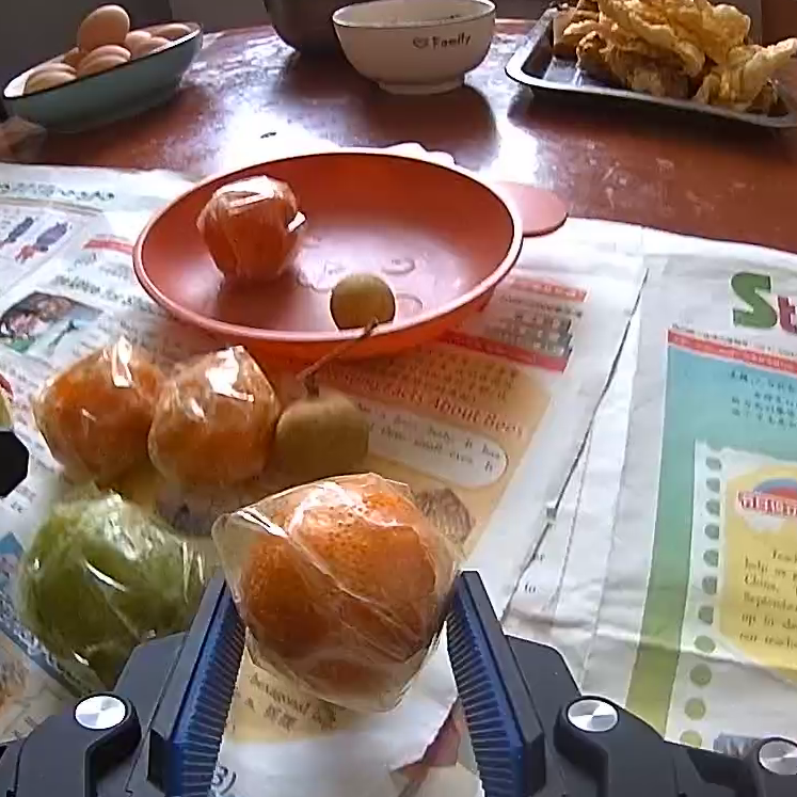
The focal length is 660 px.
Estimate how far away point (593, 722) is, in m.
0.073
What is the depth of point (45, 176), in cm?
39.5
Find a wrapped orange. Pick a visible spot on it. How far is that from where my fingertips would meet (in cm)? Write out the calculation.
Where the fingertips would meet: at (350, 610), depth ≈ 12.9 cm
Wrapped orange: at (341, 568), depth ≈ 10.0 cm
Ahead = object depth - fingertip depth = 10.0 - 12.9 = -2.9 cm
Right of the fingertips ≈ -0.2 cm
Down from the fingertips ≈ -1.5 cm
Total distance = sqrt(ahead^2 + right^2 + down^2) = sqrt((-2.9)^2 + (-0.2)^2 + (-1.5)^2) = 3.3 cm
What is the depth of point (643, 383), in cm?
19.8
